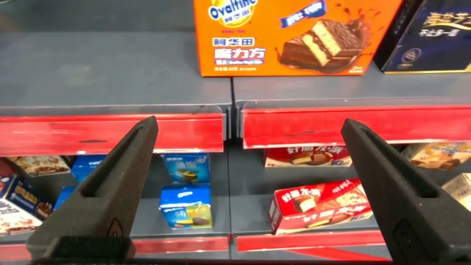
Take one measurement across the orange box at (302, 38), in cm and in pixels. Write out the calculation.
Actual size ~ 17.3 cm
Endpoints: (197, 38), (381, 38)
Apparent size = 381 - 197 = 184 px
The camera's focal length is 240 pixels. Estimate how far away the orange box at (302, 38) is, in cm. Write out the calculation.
Depth = focal length * actual size / apparent size = 240 * 17.3 / 184 = 22.6 cm
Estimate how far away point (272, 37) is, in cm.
22.4
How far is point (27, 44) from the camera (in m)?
0.295
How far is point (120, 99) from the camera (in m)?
0.239
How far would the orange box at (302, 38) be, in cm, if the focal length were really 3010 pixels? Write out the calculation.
Depth = focal length * actual size / apparent size = 3010 * 17.3 / 184 = 283.0 cm
